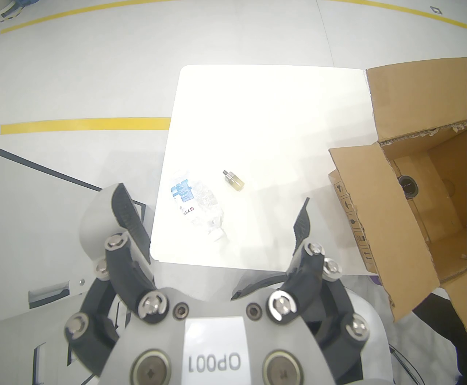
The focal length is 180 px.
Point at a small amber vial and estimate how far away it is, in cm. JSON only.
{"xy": [234, 180], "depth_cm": 42.6}
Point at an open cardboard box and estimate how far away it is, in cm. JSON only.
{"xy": [397, 203], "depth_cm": 24.3}
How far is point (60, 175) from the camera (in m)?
0.499
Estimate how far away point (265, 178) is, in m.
0.441
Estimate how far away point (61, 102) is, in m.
1.306
